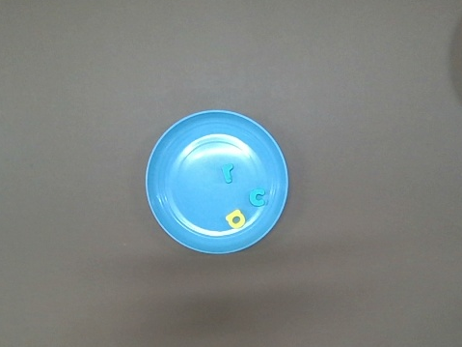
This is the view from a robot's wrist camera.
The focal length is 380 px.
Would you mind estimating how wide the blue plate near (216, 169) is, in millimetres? 198 mm.
